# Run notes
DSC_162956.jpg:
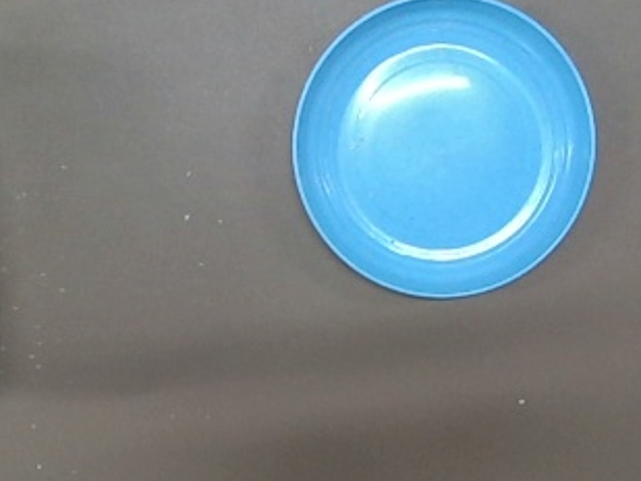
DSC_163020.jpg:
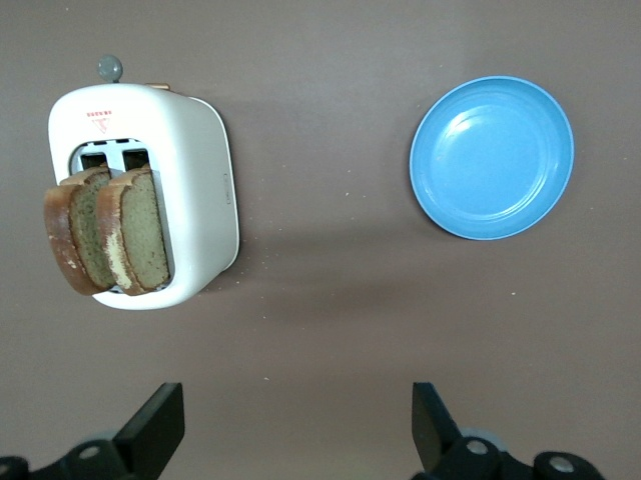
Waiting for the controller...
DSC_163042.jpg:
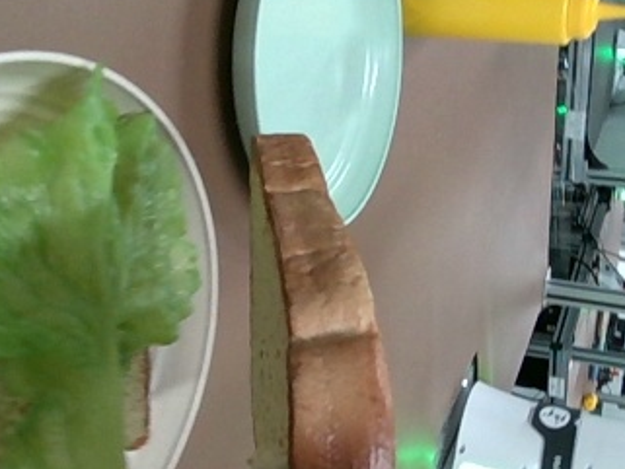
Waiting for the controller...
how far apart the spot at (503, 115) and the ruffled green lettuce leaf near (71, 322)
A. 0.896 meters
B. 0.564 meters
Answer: A
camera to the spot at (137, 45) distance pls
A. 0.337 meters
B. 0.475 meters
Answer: A
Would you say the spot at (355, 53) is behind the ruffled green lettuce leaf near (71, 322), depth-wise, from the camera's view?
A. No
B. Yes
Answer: B
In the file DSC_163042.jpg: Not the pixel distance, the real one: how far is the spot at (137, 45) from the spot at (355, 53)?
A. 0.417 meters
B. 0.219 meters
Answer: B
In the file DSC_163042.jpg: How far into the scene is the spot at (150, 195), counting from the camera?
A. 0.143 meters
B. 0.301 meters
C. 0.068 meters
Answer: B
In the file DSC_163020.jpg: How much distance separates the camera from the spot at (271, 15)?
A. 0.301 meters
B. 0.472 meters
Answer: B
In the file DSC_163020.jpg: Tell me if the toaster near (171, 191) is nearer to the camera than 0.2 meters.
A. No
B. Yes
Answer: A
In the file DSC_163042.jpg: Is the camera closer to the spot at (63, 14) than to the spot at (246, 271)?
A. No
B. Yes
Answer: B
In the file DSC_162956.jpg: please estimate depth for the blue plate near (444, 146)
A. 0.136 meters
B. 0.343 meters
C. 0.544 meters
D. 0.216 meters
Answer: C
